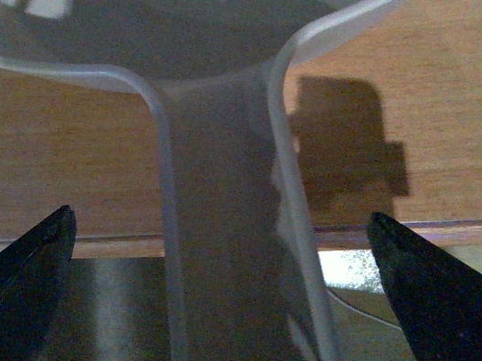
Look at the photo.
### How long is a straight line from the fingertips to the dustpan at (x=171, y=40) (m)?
It measures 0.089 m.

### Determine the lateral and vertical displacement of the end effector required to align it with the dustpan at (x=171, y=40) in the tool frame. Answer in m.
It's 0.016 m to the left and 0.029 m up in the gripper's frame.

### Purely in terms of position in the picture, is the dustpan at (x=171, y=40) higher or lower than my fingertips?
The dustpan at (x=171, y=40) is higher in the picture.

